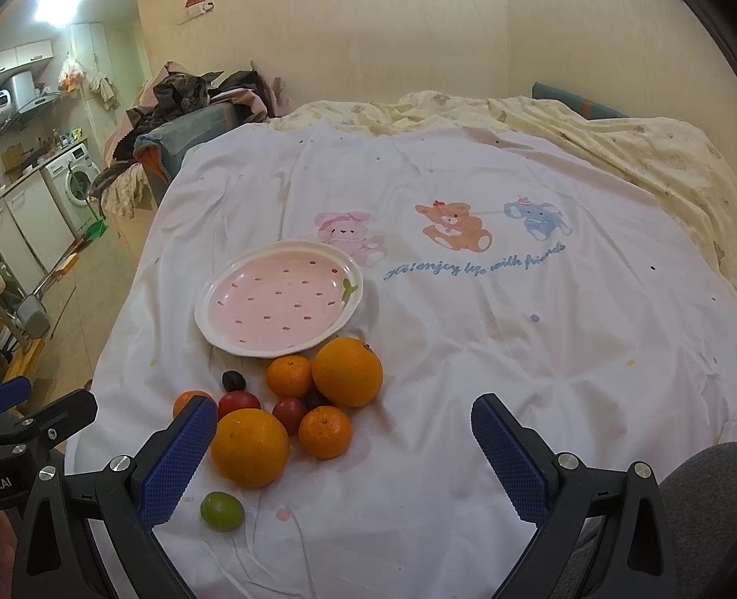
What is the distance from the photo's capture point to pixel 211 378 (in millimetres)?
271

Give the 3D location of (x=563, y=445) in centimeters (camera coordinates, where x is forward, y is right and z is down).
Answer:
(20.3, 16.9, 12.1)

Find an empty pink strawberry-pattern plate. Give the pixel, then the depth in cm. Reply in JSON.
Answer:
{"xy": [223, 337], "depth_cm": 29.8}

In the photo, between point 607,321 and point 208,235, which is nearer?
point 607,321

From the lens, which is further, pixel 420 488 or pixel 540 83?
pixel 540 83

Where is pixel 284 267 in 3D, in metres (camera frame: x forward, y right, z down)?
(0.404, -0.113, -0.043)

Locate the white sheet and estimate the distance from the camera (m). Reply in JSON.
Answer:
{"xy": [457, 327], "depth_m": 0.312}

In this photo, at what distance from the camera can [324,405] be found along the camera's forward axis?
25.0 centimetres

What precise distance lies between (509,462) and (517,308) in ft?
0.92

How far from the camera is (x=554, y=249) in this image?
1.258 feet

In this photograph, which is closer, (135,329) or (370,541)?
(370,541)

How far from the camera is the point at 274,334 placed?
0.32 meters

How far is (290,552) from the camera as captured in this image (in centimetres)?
15.1

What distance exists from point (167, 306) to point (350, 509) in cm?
30.8

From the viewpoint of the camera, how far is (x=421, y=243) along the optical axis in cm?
41.1

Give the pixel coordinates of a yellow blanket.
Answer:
[632,142]

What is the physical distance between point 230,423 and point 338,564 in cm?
13.0

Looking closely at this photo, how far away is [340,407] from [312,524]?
107 millimetres

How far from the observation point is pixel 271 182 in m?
0.59

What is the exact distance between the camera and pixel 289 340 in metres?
0.31
